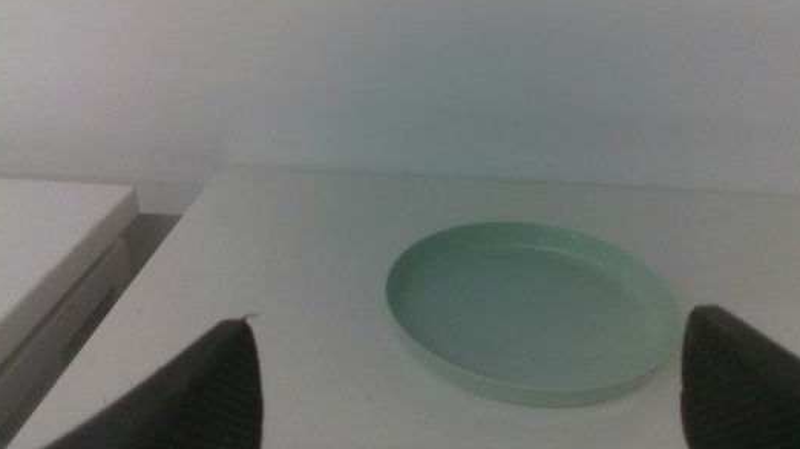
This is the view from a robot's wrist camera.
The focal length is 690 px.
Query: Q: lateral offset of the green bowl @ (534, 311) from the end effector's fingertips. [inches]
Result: right by 2.1 in
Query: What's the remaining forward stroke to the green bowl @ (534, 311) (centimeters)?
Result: 30.5 cm
